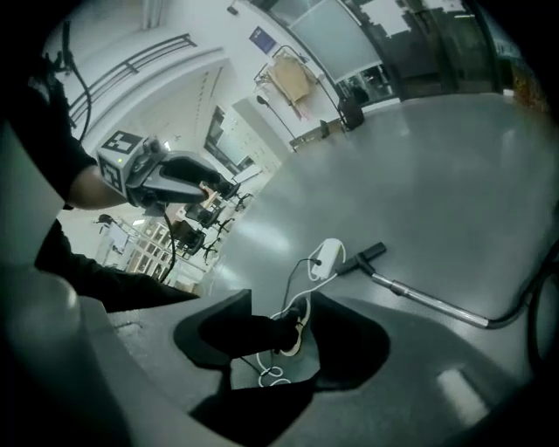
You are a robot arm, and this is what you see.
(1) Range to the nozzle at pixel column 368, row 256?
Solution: 53.3 centimetres.
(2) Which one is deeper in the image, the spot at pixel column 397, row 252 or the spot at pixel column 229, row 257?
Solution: The spot at pixel column 229, row 257.
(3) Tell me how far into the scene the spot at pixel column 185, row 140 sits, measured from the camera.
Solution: 343.4 centimetres.
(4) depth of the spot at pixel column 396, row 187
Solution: 63.2 centimetres.
